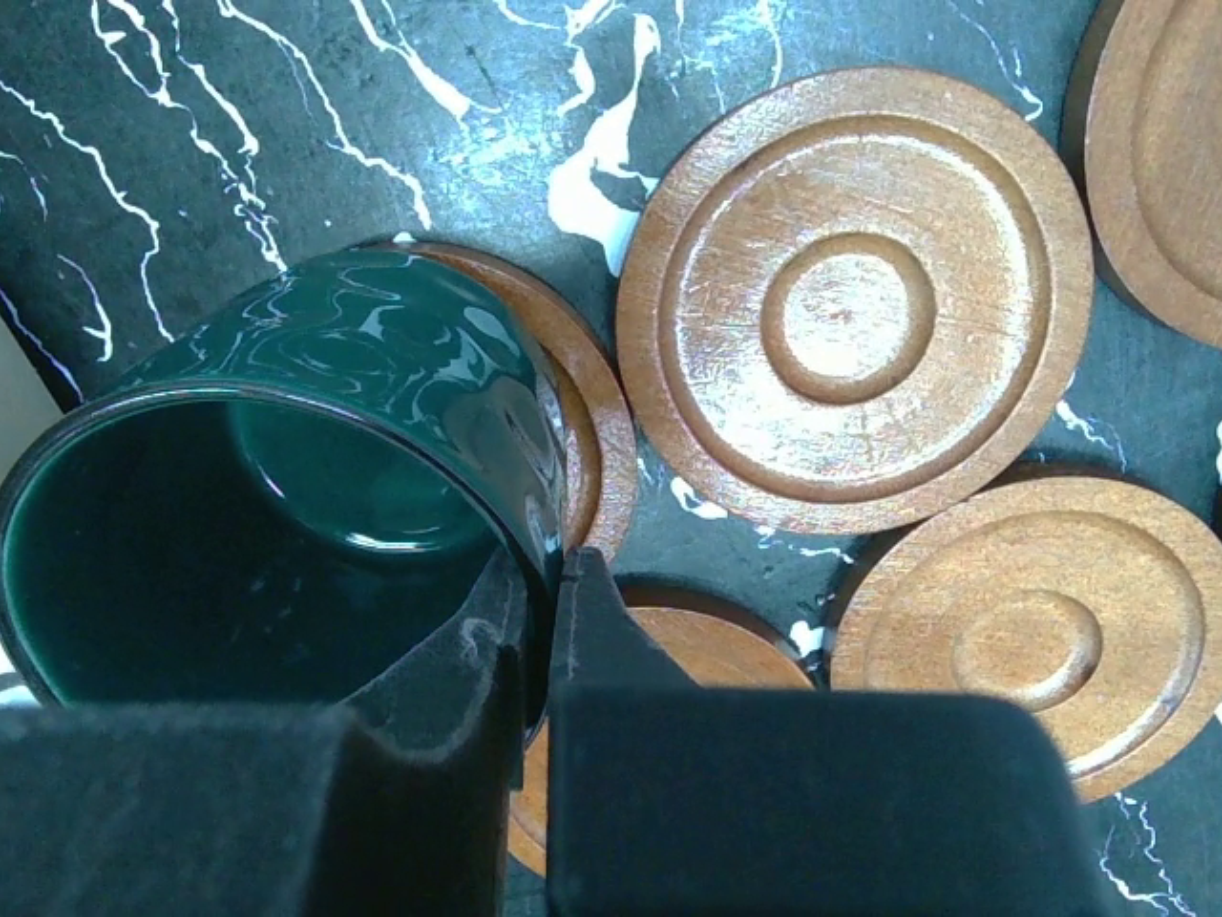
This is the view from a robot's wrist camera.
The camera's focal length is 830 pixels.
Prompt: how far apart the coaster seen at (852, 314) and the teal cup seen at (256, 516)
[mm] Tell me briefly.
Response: Approximately 142 millimetres.

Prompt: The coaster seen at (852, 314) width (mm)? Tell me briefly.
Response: Probably around 108 millimetres.

